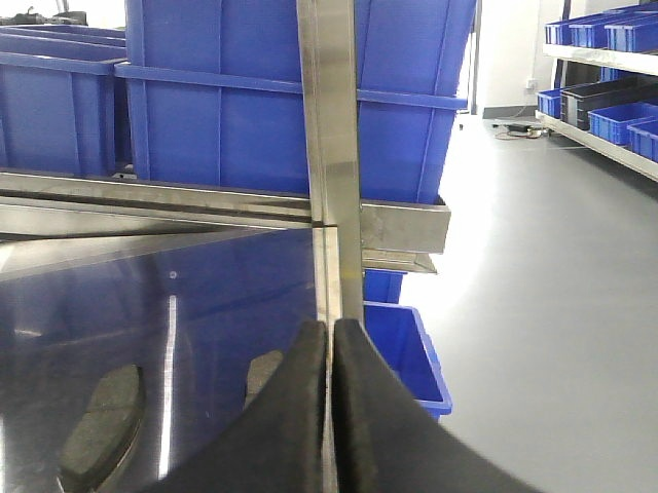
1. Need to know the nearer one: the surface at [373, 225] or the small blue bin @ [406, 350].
The surface at [373, 225].
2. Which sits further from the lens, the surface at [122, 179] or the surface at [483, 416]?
The surface at [483, 416].
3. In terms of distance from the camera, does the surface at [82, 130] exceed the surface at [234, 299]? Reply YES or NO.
YES.
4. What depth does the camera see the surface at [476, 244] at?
Roughly 263.4 centimetres.
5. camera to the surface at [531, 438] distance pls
Roughly 146.9 centimetres.
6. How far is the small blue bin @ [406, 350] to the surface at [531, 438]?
Roughly 48.5 centimetres.
